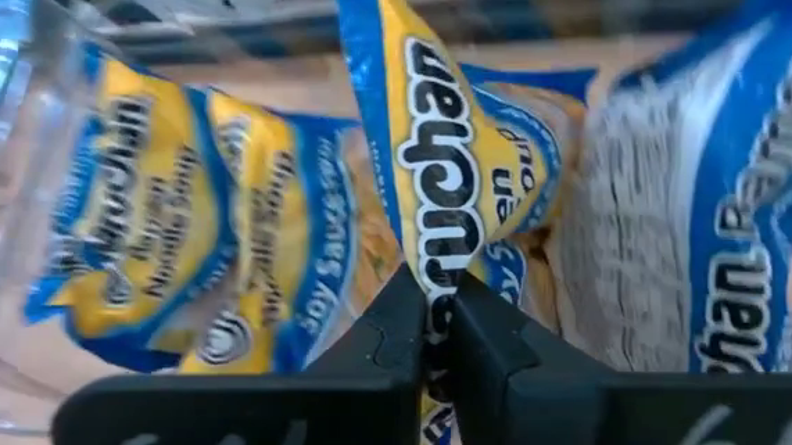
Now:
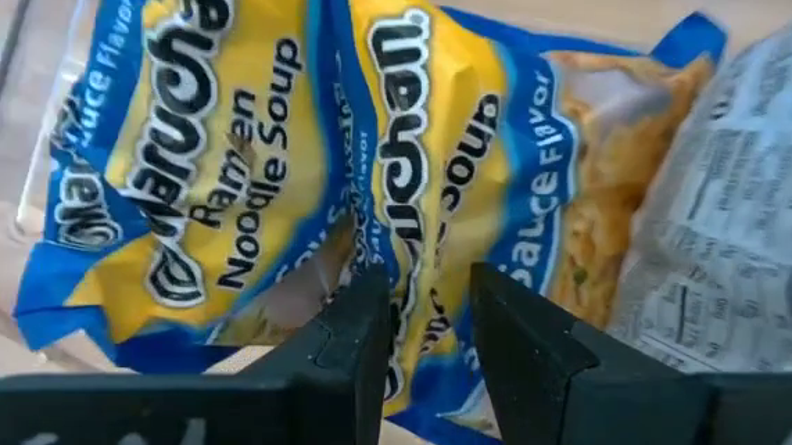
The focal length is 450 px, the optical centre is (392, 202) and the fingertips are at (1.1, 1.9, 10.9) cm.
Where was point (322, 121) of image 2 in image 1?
[214, 192]
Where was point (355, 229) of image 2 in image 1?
[244, 259]
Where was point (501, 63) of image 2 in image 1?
[293, 135]
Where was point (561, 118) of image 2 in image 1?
[340, 162]
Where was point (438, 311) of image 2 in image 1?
[271, 287]
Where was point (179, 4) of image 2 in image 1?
[115, 136]
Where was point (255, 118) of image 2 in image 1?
[165, 192]
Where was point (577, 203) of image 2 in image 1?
[362, 213]
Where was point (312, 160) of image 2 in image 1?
[209, 215]
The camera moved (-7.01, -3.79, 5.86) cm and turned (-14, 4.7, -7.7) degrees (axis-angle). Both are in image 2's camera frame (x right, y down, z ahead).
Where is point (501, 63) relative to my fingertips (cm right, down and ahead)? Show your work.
Same point in image 1: (293, 135)
Lens distortion: small
Without the rotation = (293, 135) rotated by (14, -4.7, 7.7) degrees = (263, -4)
Parallax in x = 263 - 501 = -238 px
Pixels from centre = 263 - 392 = -129 px
Depth = (focal length * move right - pixels from centre * move ahead) / parallax = (450 * (-7.01) - (-129) * 5.86) / (-238) = (-3154.5 - (-755.94)) / (-238) = -2398.56 / (-238) = 10.1 cm
Right of the camera = (x - centre x) * depth / focal length = (501 - 392) * 10.1 / 450 = 2.4 cm
Down from the camera = (y - centre y) * depth / focal length = (63 - 202) * 10.1 / 450 = -3.1 cm
Offset = (right, down, depth) - fingertips = (2.4, -3.1, 10.1) - (1.1, 1.9, 10.9) = (1.3, -5.0, -0.8) cm
Between the fingers? no
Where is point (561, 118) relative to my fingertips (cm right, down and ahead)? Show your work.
Same point in image 1: (340, 162)
Lens distortion: small
Without the rotation = (340, 162) rotated by (14, -4.7, 7.7) degrees = (312, 35)
Parallax in x = 312 - 561 = -249 px
Pixels from centre = 312 - 392 = -80 px
Depth = (focal length * move right - pixels from centre * move ahead) / parallax = (450 * (-7.01) - (-80) * 5.86) / (-249) = (-3154.5 - (-468.8)) / (-249) = -2685.7 / (-249) = 10.8 cm
Right of the camera = (x - centre x) * depth / focal length = (561 - 392) * 10.8 / 450 = 4.1 cm
Down from the camera = (y - centre y) * depth / focal length = (118 - 202) * 10.8 / 450 = -2.0 cm
Offset = (right, down, depth) - fingertips = (4.1, -2.0, 10.8) - (1.1, 1.9, 10.9) = (3.0, -3.9, -0.1) cm
Between the fingers? no
